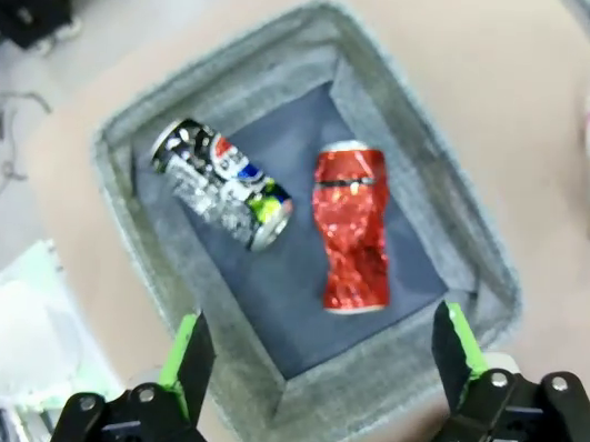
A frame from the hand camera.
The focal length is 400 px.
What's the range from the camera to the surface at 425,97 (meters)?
0.342 meters.
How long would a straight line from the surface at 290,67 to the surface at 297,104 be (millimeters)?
Just about 34 millimeters.
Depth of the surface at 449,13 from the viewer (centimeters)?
Somewhere near 35.0 centimeters.
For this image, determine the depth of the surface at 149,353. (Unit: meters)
0.334 meters from the camera.
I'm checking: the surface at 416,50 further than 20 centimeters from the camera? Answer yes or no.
yes
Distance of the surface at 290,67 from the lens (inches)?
Around 13.2 inches.
